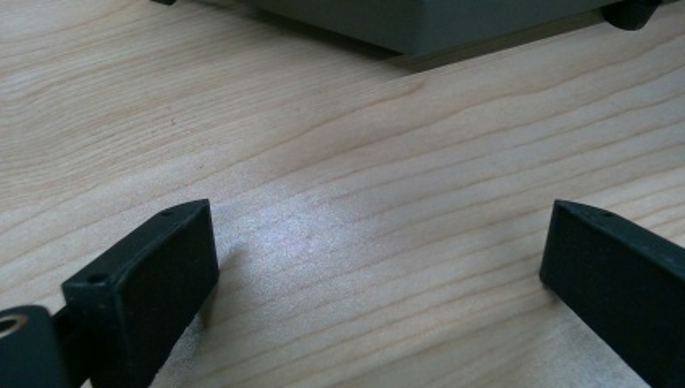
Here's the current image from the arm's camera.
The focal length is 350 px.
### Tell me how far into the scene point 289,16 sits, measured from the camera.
about 13.4 cm

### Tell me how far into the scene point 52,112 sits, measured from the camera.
about 12.4 cm

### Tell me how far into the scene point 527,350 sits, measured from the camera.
about 9.4 cm

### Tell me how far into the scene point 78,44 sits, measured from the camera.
about 13.9 cm

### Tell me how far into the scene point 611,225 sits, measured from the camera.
about 7.2 cm

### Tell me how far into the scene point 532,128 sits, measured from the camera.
about 12.6 cm

